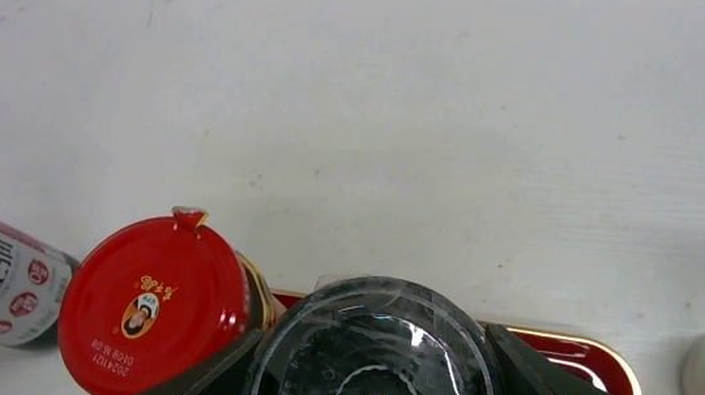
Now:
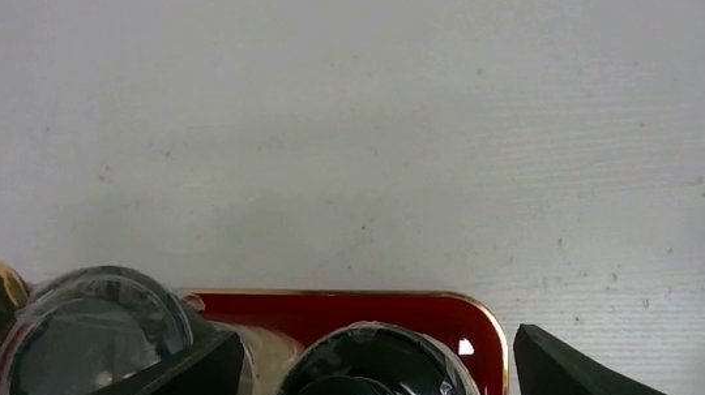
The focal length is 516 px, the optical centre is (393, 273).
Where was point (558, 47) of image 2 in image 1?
[694, 126]
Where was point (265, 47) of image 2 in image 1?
[417, 87]
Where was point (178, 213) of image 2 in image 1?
[324, 226]
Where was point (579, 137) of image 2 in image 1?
out of view
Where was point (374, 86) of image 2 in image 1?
[518, 137]
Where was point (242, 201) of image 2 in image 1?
[386, 224]
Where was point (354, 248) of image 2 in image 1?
[489, 283]
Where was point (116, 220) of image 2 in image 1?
[265, 225]
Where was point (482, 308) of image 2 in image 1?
[616, 356]
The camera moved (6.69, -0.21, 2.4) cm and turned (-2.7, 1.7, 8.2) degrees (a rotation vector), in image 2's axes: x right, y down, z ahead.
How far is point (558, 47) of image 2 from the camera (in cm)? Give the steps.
Match in image 1: (694, 126)
Lens distortion: small
Without the rotation = (694, 126) rotated by (2.7, -1.7, -8.2) degrees = (653, 61)
Disparity in x = 653 - 558 = 95 px
Pixels from centre = 653 - 393 = 260 px
Depth = (focal length × move right - pixels from centre × move ahead) / disparity = (516 × 6.69 - 260 × 2.4) / 95 = (3452.04 - 624) / 95 = 2828.04 / 95 = 29.8 cm
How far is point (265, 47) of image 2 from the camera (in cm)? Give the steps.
Match in image 1: (417, 87)
Lens distortion: small
Without the rotation = (417, 87) rotated by (2.7, -1.7, -8.2) degrees = (373, 59)
Disparity in x = 373 - 265 = 108 px
Pixels from centre = 373 - 393 = -20 px
Depth = (focal length × move right - pixels from centre × move ahead) / disparity = (516 × 6.69 - (-20) × 2.4) / 108 = (3452.04 - (-48)) / 108 = 3500.04 / 108 = 32.4 cm
